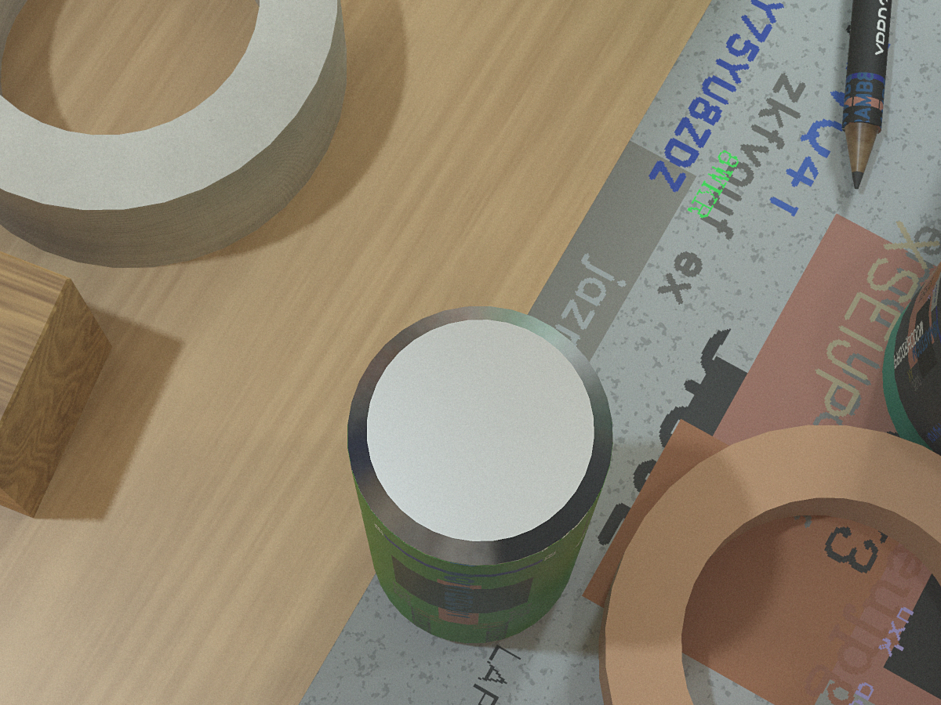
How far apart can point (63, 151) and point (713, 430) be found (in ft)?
0.600

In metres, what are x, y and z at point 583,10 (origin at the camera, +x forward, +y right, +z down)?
(0.574, 0.032, -0.096)

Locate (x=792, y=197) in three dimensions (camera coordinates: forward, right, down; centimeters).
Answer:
(56.0, 8.8, -4.3)

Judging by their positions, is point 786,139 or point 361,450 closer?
point 361,450

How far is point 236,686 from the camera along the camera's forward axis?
0.524m

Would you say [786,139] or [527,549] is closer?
[527,549]

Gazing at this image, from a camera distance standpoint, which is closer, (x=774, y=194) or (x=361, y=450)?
(x=361, y=450)

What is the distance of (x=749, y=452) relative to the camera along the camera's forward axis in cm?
51.7

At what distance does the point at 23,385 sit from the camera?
48.3cm

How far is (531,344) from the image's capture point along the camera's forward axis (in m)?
0.410

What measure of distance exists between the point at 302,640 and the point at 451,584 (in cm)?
10.8

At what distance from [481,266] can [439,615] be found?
0.112 metres

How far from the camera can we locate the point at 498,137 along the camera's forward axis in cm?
56.4

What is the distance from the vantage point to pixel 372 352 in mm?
548

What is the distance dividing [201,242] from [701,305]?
5.31 inches

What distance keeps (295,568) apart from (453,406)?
0.141m

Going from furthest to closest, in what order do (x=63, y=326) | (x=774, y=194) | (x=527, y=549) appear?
(x=774, y=194) → (x=63, y=326) → (x=527, y=549)

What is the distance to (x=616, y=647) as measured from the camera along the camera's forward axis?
1.654 feet

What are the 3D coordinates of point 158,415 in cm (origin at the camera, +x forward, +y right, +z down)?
(54.3, -8.2, 1.7)

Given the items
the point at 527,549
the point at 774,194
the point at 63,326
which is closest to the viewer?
the point at 527,549

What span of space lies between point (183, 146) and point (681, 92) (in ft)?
0.470

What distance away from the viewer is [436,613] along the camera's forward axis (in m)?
0.482

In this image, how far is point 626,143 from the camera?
56.4 centimetres
